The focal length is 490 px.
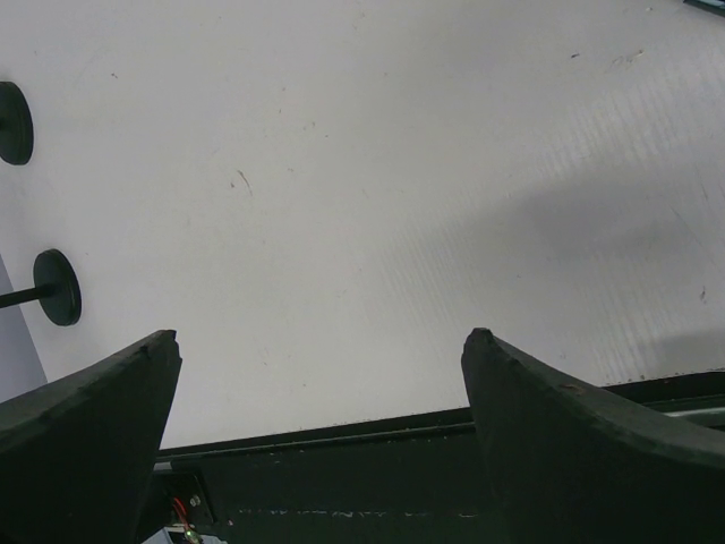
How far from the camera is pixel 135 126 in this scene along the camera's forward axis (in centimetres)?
49.4

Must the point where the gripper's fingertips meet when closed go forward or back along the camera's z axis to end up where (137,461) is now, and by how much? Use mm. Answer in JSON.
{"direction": "back", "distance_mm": 38}

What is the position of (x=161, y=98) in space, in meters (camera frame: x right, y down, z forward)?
(-0.195, -0.169, 0.461)

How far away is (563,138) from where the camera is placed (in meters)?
0.278

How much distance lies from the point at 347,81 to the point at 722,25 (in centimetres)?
20.7

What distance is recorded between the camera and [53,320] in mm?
686

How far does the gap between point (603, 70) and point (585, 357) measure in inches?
6.24

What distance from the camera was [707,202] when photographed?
24.9 cm

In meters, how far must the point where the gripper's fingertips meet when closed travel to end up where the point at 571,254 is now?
0.194

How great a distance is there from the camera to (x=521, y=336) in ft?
1.036

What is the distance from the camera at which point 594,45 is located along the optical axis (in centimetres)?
26.1

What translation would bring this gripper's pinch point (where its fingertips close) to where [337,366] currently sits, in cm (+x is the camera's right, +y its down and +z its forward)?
(-1.0, 6.0, 26.0)

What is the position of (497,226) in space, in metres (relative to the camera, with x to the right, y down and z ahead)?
(0.083, -0.028, 0.308)

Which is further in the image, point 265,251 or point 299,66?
point 265,251

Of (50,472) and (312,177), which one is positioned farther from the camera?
(312,177)

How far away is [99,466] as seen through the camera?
9.1cm

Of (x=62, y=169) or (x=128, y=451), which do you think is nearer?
(x=128, y=451)

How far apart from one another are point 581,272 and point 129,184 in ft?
1.505

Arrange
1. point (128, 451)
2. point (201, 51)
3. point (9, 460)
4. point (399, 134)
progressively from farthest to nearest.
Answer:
point (201, 51), point (399, 134), point (128, 451), point (9, 460)

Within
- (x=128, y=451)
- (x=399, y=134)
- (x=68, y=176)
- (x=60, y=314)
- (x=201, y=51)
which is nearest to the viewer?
(x=128, y=451)

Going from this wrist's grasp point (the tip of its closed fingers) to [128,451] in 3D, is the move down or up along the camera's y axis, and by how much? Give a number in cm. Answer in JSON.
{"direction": "down", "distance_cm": 2.1}

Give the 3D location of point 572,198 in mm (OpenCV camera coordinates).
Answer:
(117, -41, 282)

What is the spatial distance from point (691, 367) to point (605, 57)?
6.61 inches

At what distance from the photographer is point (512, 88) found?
0.287 metres

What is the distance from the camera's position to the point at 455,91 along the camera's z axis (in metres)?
0.304

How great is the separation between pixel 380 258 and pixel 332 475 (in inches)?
8.33

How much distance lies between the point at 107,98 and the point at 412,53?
0.370 meters
